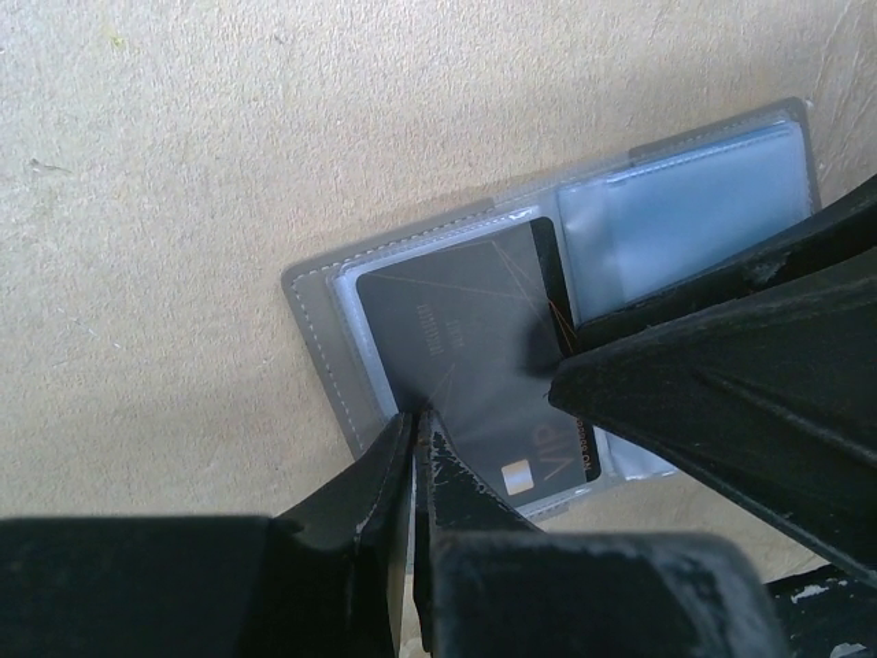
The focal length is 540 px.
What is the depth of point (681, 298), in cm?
13.8
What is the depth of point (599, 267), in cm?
15.0
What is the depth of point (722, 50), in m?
0.151
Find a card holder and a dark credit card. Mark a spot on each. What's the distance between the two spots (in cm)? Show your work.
Card holder: pixel (644, 218), depth ≈ 14.6 cm
Dark credit card: pixel (470, 325), depth ≈ 14.9 cm
Gap across the image ≈ 5.6 cm
Depth gap = 14.9 - 14.6 = 0.3 cm
Straight-line distance = √(gap across the image² + depth gap²) = √(5.6² + 0.3²) = 5.6 cm
